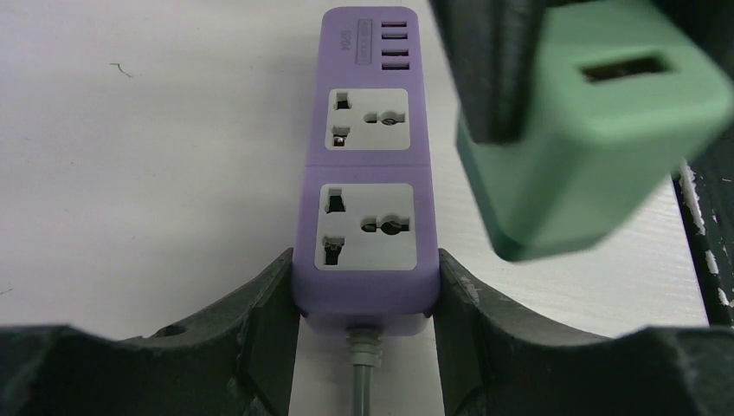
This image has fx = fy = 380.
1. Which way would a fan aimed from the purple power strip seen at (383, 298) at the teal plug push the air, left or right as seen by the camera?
right
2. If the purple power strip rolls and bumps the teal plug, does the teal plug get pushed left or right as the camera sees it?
right
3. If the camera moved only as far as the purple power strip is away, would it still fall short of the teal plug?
no
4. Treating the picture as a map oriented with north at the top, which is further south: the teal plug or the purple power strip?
the purple power strip
